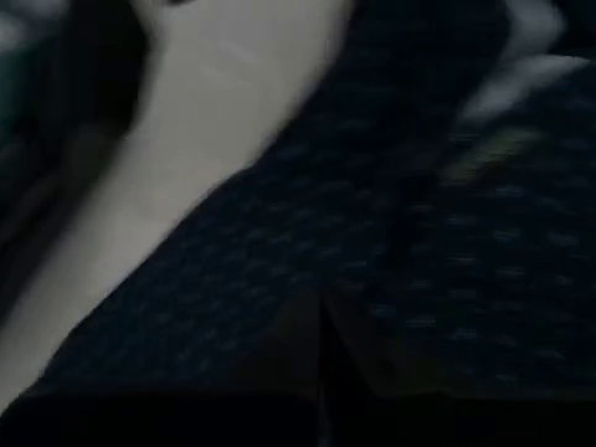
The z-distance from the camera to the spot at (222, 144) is 25.6cm.
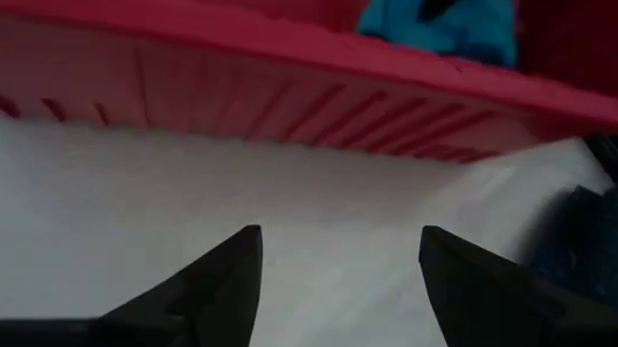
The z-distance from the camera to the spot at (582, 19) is 36.2cm.
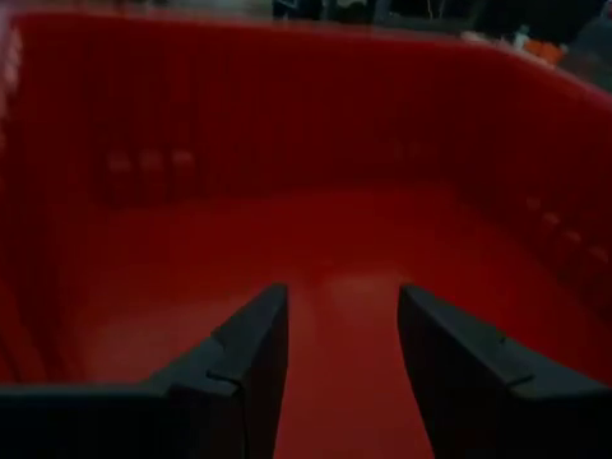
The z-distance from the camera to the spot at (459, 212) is 34.2cm.
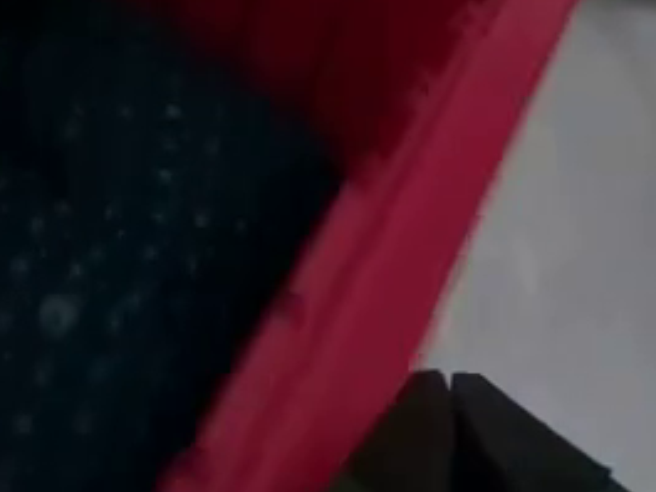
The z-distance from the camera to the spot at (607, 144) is 46.4cm.
